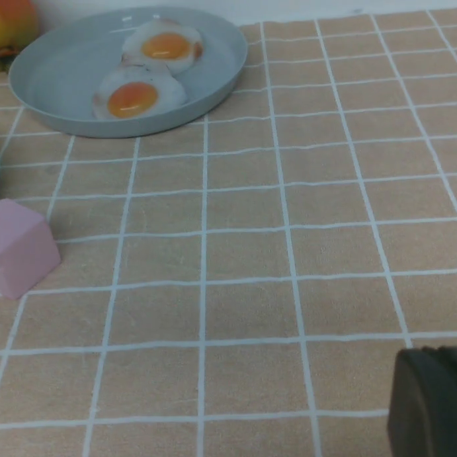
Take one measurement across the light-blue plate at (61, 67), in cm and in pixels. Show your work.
Real size ≈ 18.3 cm
Opposite edges: (12, 89), (246, 56)
Size in the image = √((246 - 12)² + (89 - 56)²) = 236 px
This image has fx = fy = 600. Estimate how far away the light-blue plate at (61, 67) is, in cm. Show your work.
Depth = focal length × real size / size in the image = 600 × 18.3 / 236 = 46.5 cm
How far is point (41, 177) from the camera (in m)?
0.400
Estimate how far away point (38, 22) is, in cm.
54.6
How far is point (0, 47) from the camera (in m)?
0.493
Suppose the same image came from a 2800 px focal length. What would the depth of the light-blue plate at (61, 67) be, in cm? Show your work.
Depth = focal length × real size / size in the image = 2800 × 18.3 / 236 = 217.1 cm
